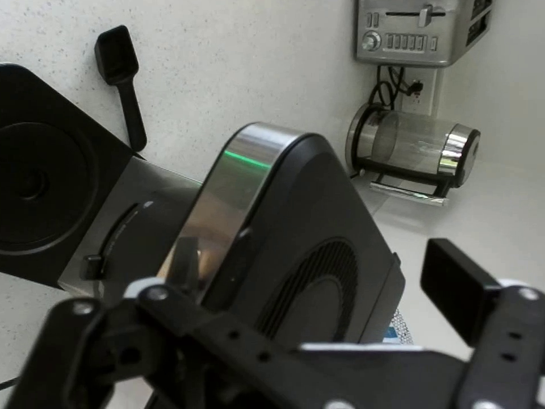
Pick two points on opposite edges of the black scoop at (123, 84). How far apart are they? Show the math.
Actual size ≈ 13.6 cm
Endpoints: (107, 30), (143, 148)
Apparent size = sqrt((143 - 107)^2 + (148 - 30)^2) = 123 px
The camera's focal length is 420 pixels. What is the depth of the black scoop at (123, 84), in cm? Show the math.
Depth = focal length * actual size / apparent size = 420 * 13.6 / 123 = 46.4 cm
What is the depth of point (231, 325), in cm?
9.4
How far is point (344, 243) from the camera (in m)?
0.219
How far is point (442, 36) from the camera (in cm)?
74.0
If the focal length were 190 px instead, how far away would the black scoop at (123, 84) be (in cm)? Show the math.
Depth = focal length * actual size / apparent size = 190 * 13.6 / 123 = 21.0 cm
